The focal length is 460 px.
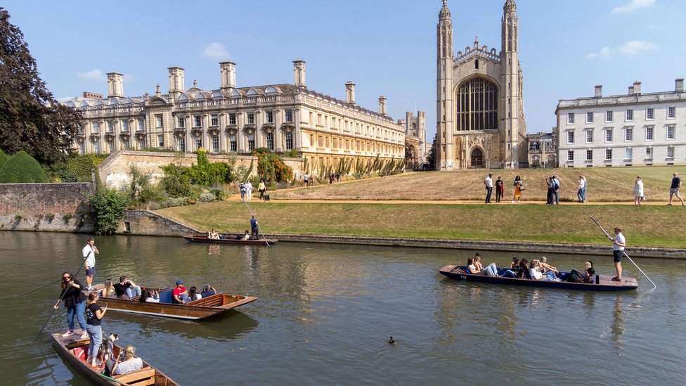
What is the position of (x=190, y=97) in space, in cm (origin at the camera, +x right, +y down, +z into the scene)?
(-1968, -1230, 5981)

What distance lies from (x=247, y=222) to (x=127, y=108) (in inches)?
1584

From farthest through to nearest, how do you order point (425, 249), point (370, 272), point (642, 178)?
point (642, 178), point (425, 249), point (370, 272)

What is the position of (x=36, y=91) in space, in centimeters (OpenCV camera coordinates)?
(-2833, -941, 4291)

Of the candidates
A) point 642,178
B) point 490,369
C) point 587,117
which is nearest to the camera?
point 490,369

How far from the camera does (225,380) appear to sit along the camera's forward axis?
10.2 metres

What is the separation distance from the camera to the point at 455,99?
245 ft

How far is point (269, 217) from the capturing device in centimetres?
3178

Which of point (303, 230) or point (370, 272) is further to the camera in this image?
point (303, 230)

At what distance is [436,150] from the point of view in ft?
250

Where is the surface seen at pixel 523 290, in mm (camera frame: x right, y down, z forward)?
(6409, 3459, 16453)

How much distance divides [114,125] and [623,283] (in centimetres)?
6355

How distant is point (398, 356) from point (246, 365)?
11.9 feet

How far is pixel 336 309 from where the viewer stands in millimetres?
14656

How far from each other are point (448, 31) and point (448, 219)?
54.6 meters

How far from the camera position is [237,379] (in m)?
10.2

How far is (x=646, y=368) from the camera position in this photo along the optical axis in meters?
10.5

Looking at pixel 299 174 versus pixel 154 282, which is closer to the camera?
pixel 154 282

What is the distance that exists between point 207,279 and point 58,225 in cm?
2285

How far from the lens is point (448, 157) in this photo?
242 feet

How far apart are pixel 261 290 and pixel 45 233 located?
86.0 feet

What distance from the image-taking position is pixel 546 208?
2656 cm

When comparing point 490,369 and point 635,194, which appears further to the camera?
point 635,194
